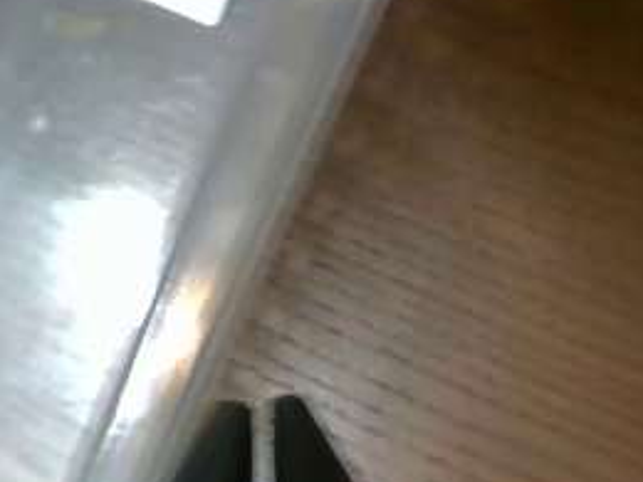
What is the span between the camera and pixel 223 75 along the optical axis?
15.2 centimetres

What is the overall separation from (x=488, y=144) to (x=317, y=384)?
0.197 ft

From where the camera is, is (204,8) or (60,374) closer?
(204,8)

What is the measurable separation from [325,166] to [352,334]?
0.114ft

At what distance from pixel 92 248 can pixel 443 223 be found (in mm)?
73

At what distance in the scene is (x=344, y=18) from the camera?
0.484 ft

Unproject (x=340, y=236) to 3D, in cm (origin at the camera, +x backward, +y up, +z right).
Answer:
(-16.1, 0.1, 0.3)

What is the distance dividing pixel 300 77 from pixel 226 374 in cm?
6.5

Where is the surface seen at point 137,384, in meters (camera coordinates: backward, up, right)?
(-0.176, -0.031, -0.040)

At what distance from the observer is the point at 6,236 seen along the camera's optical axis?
0.557ft

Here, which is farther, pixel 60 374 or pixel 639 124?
pixel 60 374

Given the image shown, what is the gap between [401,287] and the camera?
16.1cm

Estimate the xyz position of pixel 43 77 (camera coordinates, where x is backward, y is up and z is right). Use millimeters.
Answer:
(-158, 33, -57)

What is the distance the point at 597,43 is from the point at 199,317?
9.4 centimetres

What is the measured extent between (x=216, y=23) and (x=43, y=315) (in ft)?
0.246

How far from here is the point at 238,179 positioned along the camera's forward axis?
0.158 metres

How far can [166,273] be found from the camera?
16.6cm

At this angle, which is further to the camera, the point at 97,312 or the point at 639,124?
the point at 97,312

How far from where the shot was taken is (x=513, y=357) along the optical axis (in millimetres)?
161

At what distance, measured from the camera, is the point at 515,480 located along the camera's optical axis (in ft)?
0.552

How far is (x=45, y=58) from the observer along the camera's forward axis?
0.516ft
